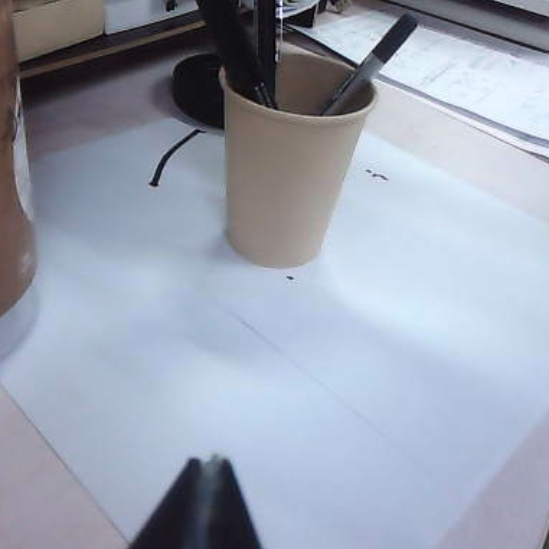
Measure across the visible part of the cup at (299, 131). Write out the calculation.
Real span ≈ 10.8 cm
Edges: (296, 53), (304, 262)
Span in pixels = √((304 - 296)² + (262 - 53)²) = 209 px
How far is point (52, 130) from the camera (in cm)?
42.4
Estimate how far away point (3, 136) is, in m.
0.219
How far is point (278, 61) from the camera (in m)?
0.333
